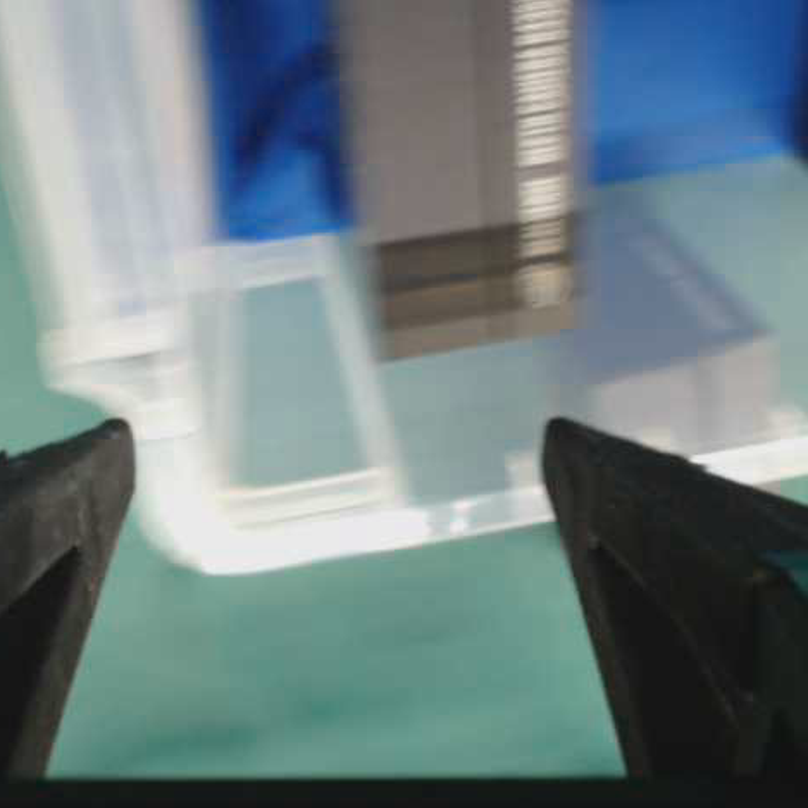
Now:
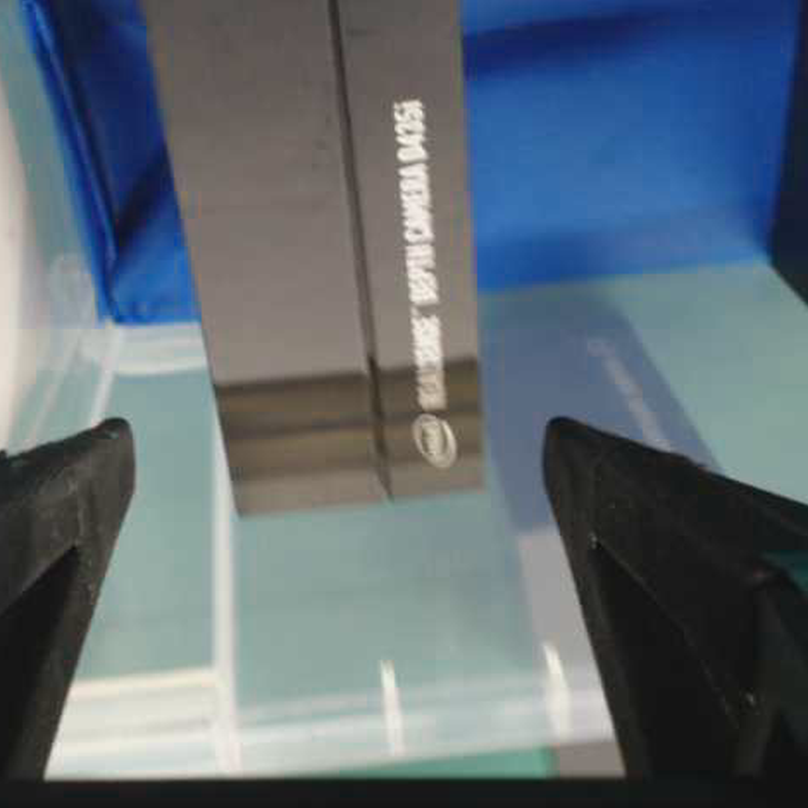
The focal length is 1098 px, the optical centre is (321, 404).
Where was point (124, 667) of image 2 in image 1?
[311, 472]
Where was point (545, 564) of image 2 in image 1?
[640, 382]
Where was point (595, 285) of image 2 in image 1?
[644, 183]
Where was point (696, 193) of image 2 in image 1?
[729, 96]
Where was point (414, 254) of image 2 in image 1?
[526, 125]
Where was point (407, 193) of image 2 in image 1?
[520, 74]
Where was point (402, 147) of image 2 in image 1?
[517, 35]
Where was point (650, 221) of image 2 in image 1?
[690, 123]
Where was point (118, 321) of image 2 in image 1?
[233, 239]
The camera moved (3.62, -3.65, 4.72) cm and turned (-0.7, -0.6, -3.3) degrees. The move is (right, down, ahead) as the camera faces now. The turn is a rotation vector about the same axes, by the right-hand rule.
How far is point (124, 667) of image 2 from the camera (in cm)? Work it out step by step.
Match in image 1: (311, 472)
Lens distortion: small
Corrected for the turn = (311, 472) rotated by (0.7, 0.6, 3.3) degrees = (319, 458)
Shift in y = 458 - 667 = -209 px
Pixels from centre = 458 - 404 = 54 px
Depth = (focal length * move down - pixels from centre * move ahead) / shift = (1098 * (-3.65) - 54 * 4.72) / (-209) = (-4007.7 - 254.88) / (-209) = -4262.58 / (-209) = 20.4 cm
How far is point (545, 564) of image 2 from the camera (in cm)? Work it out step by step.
Match in image 1: (640, 382)
Lens distortion: small
Corrected for the turn = (640, 382) rotated by (0.7, 0.6, 3.3) degrees = (654, 387)
Shift in y = 387 - 564 = -177 px
Pixels from centre = 387 - 404 = -17 px
Depth = (focal length * move down - pixels from centre * move ahead) / shift = (1098 * (-3.65) - (-17) * 4.72) / (-177) = (-4007.7 - (-80.24)) / (-177) = -3927.46 / (-177) = 22.2 cm
